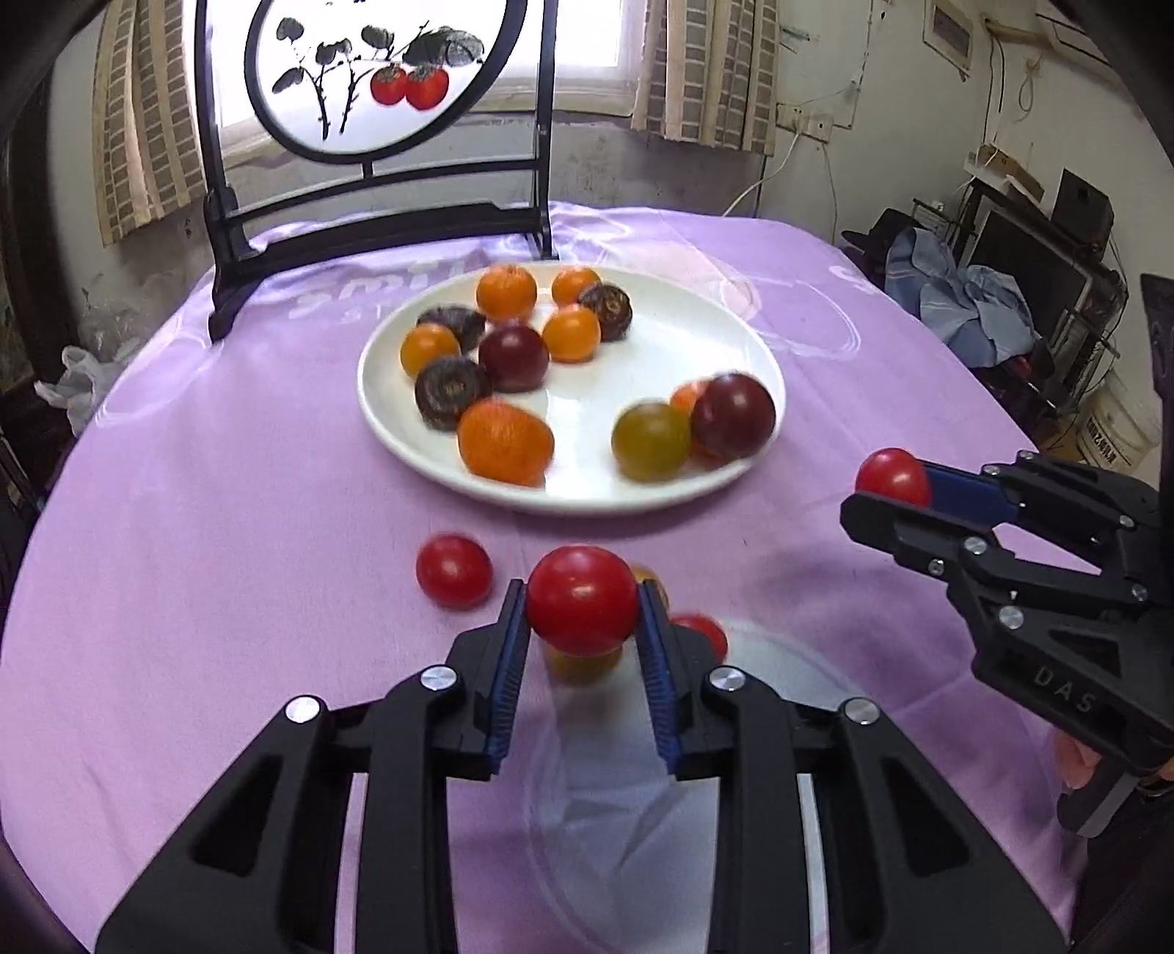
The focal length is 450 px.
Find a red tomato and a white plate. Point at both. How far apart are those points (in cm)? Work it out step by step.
Red tomato: pixel (582, 611), depth ~ 10.1 cm
White plate: pixel (661, 346), depth ~ 31.1 cm
Offset across the image ~ 14.1 cm
Depth offset = 31.1 - 10.1 = 21.0 cm
Distance = sqrt(offset across the image**2 + depth offset**2) = sqrt(14.1**2 + 21.0**2) = 25.3 cm
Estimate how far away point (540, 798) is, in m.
0.13
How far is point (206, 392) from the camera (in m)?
0.26
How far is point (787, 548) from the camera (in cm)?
21.0
